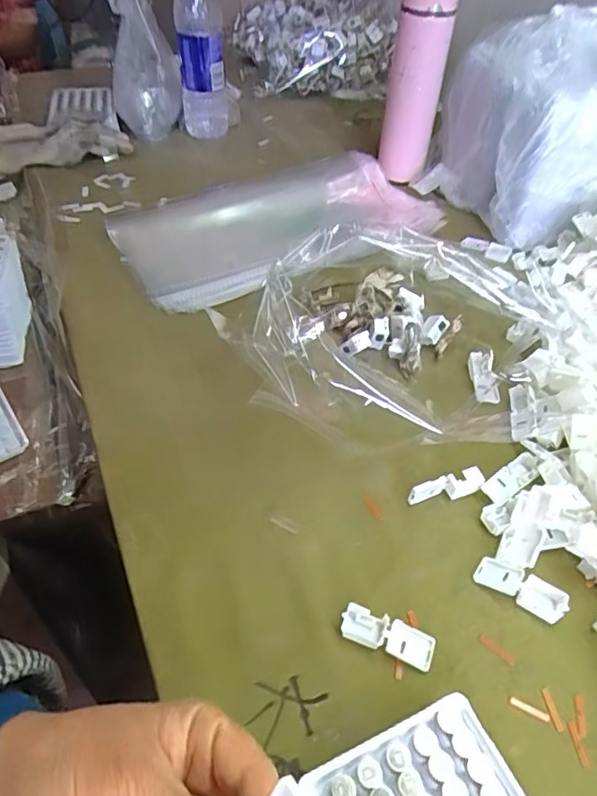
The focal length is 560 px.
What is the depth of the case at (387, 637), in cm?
33.3
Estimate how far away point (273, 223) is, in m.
0.63
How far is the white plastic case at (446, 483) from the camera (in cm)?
40.4
